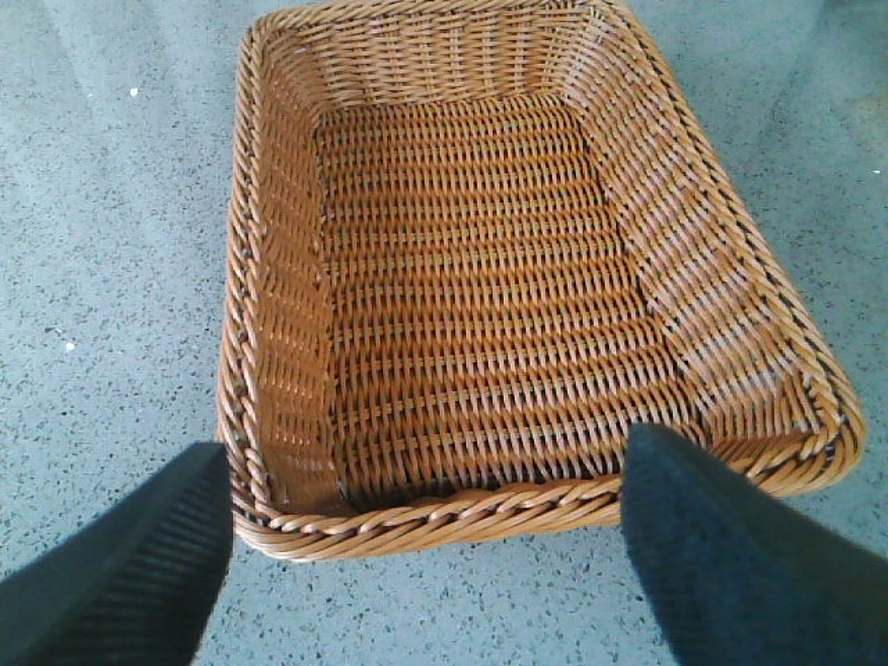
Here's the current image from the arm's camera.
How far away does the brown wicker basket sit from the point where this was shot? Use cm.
37.7 cm.
